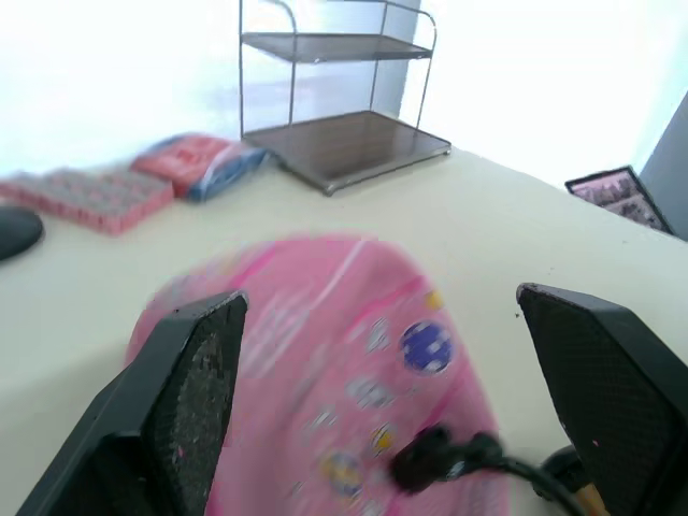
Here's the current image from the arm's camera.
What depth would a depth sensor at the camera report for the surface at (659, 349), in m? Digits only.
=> 0.067
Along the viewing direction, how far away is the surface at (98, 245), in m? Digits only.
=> 0.413
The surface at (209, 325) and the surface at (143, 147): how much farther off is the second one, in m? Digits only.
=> 0.502
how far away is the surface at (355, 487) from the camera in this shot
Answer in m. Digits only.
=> 0.181
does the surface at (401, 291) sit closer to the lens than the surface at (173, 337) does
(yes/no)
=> no
